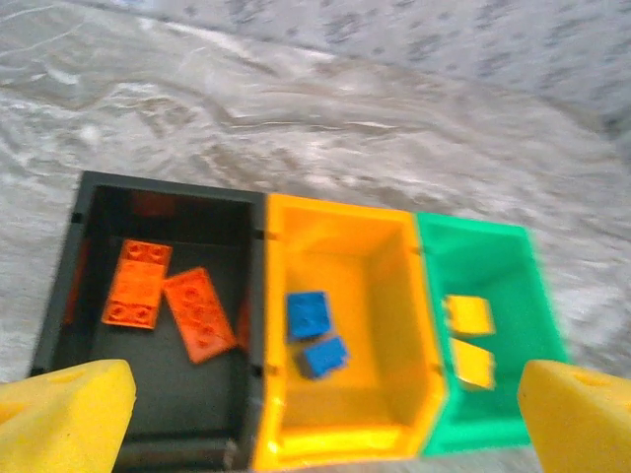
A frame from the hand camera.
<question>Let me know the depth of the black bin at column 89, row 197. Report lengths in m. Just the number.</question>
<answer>0.238</answer>
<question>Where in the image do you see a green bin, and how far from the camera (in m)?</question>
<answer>column 483, row 251, 0.364 m</answer>
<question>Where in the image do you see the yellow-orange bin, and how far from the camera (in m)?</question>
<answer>column 340, row 222, 0.306 m</answer>
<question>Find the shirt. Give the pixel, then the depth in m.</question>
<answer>Not in frame</answer>
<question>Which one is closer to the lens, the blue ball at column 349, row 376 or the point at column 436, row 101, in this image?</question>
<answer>Blue ball not visible</answer>
